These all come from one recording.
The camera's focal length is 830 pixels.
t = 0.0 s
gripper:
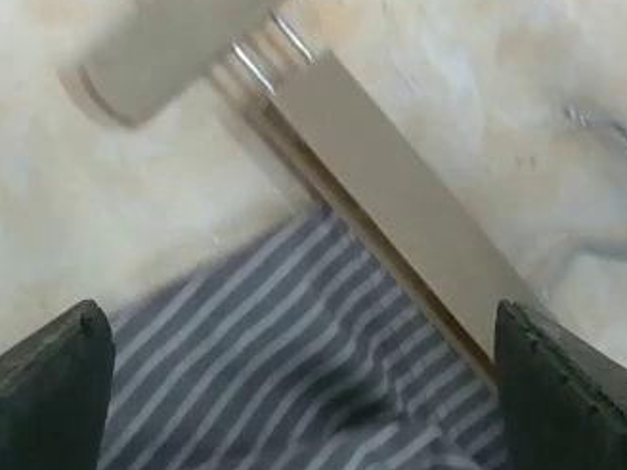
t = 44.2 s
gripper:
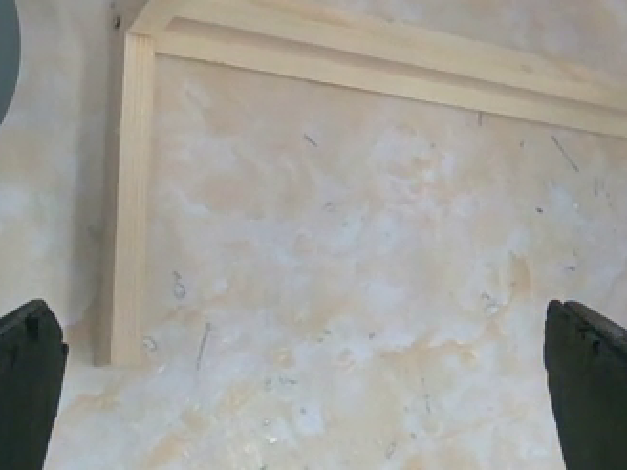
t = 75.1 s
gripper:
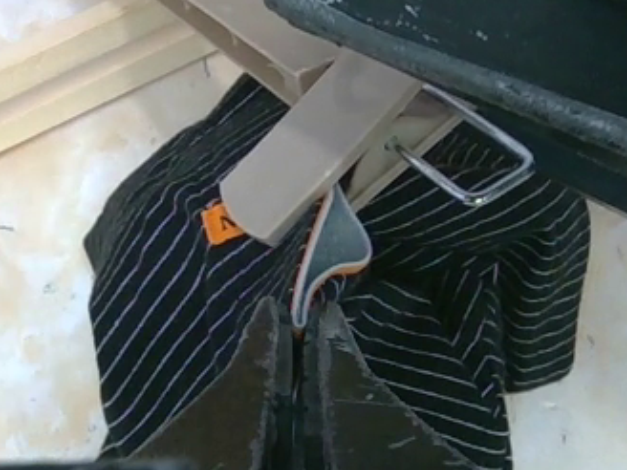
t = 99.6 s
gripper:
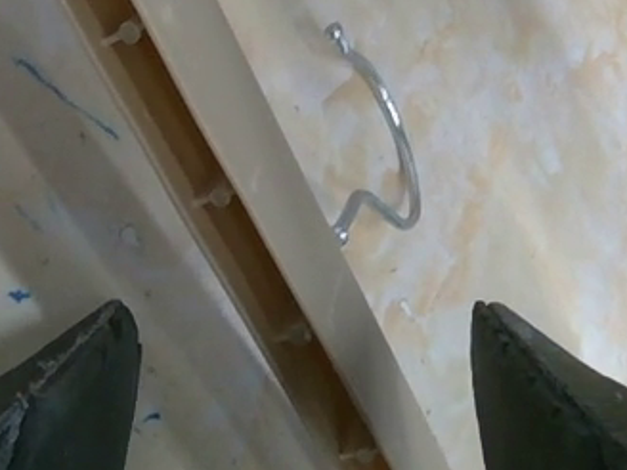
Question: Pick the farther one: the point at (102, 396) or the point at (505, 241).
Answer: the point at (505, 241)

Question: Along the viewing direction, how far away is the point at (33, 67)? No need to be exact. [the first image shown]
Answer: 20 cm

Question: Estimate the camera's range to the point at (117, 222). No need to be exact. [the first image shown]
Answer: 20 cm

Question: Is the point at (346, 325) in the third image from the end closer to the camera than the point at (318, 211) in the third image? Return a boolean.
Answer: false

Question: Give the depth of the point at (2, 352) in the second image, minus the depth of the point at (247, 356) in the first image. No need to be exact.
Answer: -8 cm

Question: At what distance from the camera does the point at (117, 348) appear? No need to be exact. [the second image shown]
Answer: 30 cm

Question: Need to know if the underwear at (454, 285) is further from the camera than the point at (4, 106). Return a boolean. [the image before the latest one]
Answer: false

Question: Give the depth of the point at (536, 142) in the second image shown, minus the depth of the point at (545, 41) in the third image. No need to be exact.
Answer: 31 cm

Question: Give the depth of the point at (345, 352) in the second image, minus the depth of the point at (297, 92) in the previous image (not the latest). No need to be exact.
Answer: 18 cm

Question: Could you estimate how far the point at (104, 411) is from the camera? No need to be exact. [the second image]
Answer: 31 cm

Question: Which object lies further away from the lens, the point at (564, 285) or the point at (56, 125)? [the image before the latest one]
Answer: the point at (56, 125)

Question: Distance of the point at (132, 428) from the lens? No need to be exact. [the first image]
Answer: 19 cm

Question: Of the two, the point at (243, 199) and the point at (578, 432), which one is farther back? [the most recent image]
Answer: the point at (243, 199)

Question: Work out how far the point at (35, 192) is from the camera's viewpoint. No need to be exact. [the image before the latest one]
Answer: 32 cm

